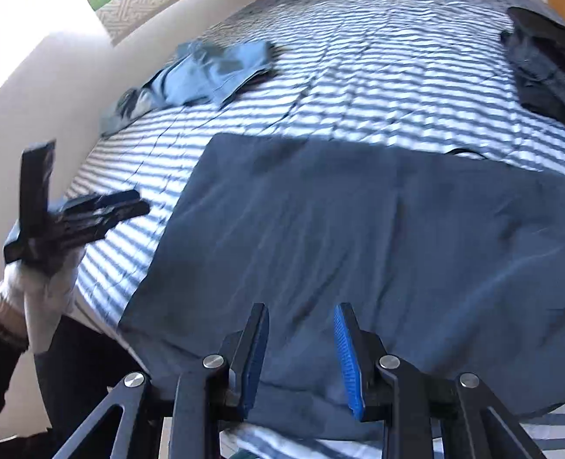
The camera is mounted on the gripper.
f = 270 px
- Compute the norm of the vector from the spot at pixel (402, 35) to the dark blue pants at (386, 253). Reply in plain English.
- The estimated distance from the dark blue pants at (386, 253) to the spot at pixel (402, 35) is 41.5 cm.
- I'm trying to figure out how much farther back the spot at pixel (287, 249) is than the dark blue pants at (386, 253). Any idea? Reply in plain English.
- The additional distance from the camera to the spot at pixel (287, 249), beyond the dark blue pants at (386, 253), is 3.5 cm.
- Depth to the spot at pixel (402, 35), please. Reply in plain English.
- The distance from the camera to the spot at pixel (402, 35) is 34.9 cm.
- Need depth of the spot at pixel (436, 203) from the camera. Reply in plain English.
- The spot at pixel (436, 203) sits 19.8 cm from the camera.
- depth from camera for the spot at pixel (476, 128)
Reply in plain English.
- The range from the camera to the spot at pixel (476, 128) is 21.9 cm.
